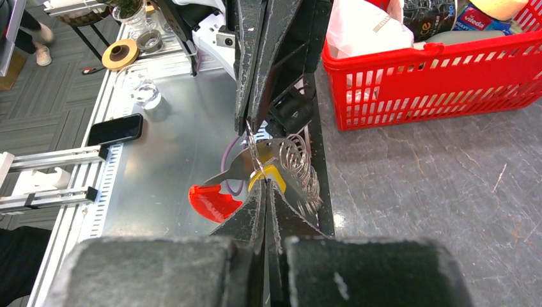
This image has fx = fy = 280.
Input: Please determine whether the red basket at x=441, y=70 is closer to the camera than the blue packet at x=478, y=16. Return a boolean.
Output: True
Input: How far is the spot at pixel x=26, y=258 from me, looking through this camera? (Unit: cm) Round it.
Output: The spot at pixel x=26, y=258 sits about 73 cm away.
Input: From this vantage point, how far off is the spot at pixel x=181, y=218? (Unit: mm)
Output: 577 mm from the camera.
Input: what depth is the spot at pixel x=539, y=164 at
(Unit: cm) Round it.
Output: 51 cm.
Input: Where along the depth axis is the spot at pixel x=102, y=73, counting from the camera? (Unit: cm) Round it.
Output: The spot at pixel x=102, y=73 sits about 213 cm away.
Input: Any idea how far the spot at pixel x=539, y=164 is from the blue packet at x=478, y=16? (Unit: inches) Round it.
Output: About 12 in, straight-line.
